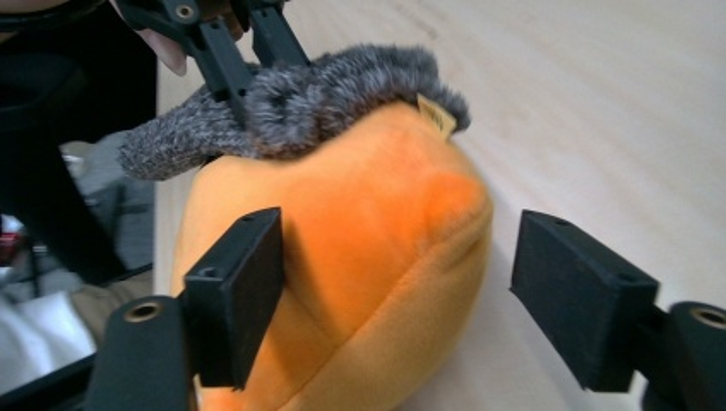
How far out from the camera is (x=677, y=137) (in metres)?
0.218

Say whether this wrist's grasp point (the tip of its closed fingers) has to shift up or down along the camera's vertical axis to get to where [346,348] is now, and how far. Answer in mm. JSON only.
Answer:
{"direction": "down", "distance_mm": 36}

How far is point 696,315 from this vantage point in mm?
60

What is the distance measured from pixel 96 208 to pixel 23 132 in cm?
112.0

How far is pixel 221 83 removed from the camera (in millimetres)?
129

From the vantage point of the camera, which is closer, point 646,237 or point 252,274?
point 252,274

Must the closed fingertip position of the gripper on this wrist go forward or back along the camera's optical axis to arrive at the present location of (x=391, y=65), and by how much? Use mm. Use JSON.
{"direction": "forward", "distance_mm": 34}

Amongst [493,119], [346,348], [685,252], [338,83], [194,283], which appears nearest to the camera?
[194,283]

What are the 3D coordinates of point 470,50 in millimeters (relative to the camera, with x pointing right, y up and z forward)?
(92, 132, 317)

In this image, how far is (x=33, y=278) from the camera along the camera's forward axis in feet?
3.690

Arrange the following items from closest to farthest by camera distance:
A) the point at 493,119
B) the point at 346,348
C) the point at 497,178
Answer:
the point at 346,348 < the point at 497,178 < the point at 493,119

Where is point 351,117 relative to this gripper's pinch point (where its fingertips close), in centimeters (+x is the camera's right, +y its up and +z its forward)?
(-1.3, 3.7, 1.9)

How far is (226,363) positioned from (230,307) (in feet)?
0.037

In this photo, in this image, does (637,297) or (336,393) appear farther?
(336,393)

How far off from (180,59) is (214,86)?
43mm

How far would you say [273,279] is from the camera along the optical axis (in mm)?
87

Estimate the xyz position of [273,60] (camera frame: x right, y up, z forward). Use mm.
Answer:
(-33, 53, 136)

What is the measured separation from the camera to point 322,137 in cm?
12.7

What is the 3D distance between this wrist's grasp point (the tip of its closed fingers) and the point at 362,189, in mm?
15

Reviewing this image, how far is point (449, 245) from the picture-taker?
0.109 meters

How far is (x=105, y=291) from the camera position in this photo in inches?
12.37

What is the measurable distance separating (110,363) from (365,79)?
0.117 meters

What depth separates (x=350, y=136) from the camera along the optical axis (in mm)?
126

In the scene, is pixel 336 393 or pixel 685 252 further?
pixel 685 252

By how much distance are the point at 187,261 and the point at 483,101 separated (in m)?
0.234

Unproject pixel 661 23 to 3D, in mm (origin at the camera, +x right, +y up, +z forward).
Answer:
(237, 144, 293)

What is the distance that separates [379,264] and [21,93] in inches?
13.64
